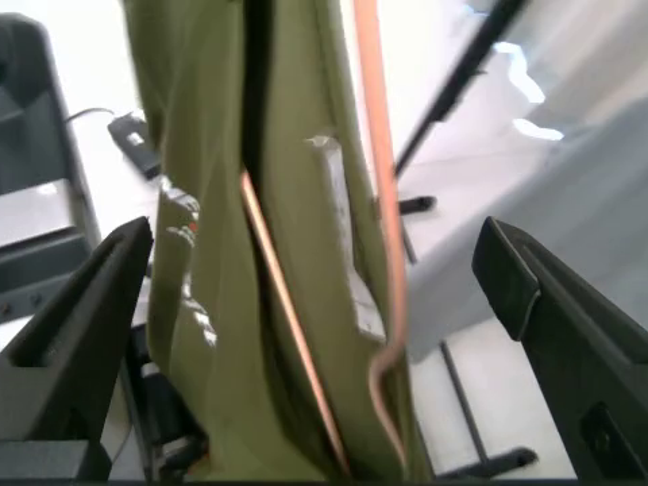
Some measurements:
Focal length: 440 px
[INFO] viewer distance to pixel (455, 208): 53.9 inches
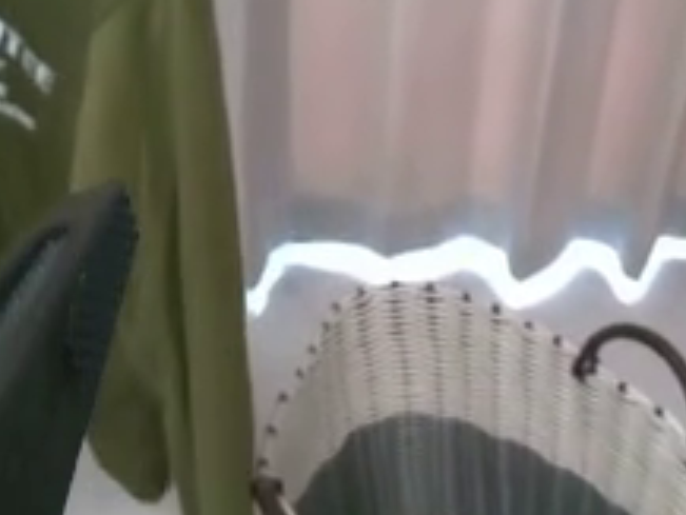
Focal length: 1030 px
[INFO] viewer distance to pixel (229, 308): 20.1 inches
